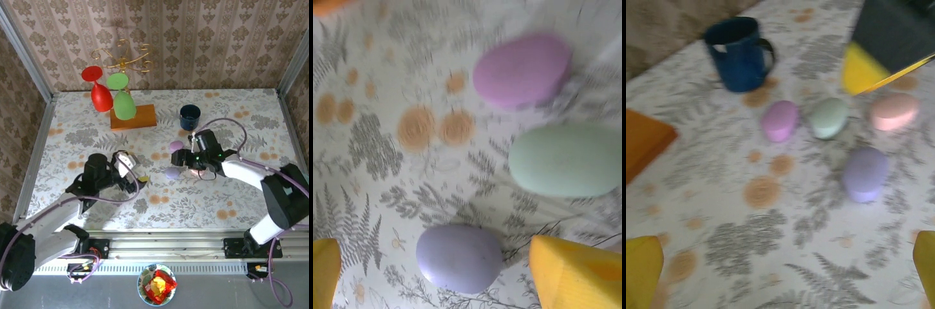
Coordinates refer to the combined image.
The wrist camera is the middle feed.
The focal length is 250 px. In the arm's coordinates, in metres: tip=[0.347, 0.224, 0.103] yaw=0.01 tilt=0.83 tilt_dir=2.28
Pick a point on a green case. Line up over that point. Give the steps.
Green case: pixel (568, 160)
Spot straight below the gripper: (514, 224)
Gap right in the picture ≈ 0.039 m
Gap up in the picture ≈ 0.038 m
Picture right, in the arm's axes = (cos(yaw), sin(yaw)) = (cos(0.01), sin(0.01)) = (1.000, 0.010)
Picture up, in the arm's axes = (-sin(yaw), cos(yaw)) = (-0.010, 1.000)
Move = gap right · picture right + gap up · picture up = 0.039 · (1.000, 0.010) + 0.038 · (-0.010, 1.000) = (0.039, 0.038) m
Target = tip + move = (0.347, 0.224) + (0.039, 0.038) = (0.386, 0.262) m
Length of the move = √(0.039² + 0.038²) = 0.054 m
Lined up before the move (within 0.02 m)? 0.054 ≥ 0.02, so no
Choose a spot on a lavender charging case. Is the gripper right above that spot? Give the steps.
Lavender charging case: pixel (460, 257)
Spot straight below the gripper: (514, 224)
Gap right in the picture ≈ -0.027 m
Gap up in the picture ≈ -0.020 m
Picture right, in the arm's axes = (cos(yaw), sin(yaw)) = (cos(0.01), sin(0.01)) = (1.000, 0.010)
Picture up, in the arm's axes = (-sin(yaw), cos(yaw)) = (-0.010, 1.000)
Move = gap right · picture right + gap up · picture up = -0.027 · (1.000, 0.010) + (-0.020) · (-0.010, 1.000) = (-0.027, -0.020) m
Target = tip + move = (0.347, 0.224) + (-0.027, -0.020) = (0.320, 0.204) m
Length of the move = √((-0.027)² + (-0.020)²) = 0.034 m
Lined up (within 0.02 m)? 0.034 ≥ 0.02, so no
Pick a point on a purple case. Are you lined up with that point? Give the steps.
Purple case: pixel (522, 69)
Spot straight below the gripper: (514, 224)
Gap right in the picture ≈ 0.021 m
Gap up in the picture ≈ 0.094 m
Picture right, in the arm's axes = (cos(yaw), sin(yaw)) = (cos(0.01), sin(0.01)) = (1.000, 0.010)
Picture up, in the arm's axes = (-sin(yaw), cos(yaw)) = (-0.010, 1.000)
Move = gap right · picture right + gap up · picture up = 0.021 · (1.000, 0.010) + 0.094 · (-0.010, 1.000) = (0.020, 0.094) m
Target = tip + move = (0.347, 0.224) + (0.020, 0.094) = (0.367, 0.318) m
Length of the move = √(0.020² + 0.094²) = 0.096 m
Lined up (within 0.02 m)? 0.096 ≥ 0.02, so no
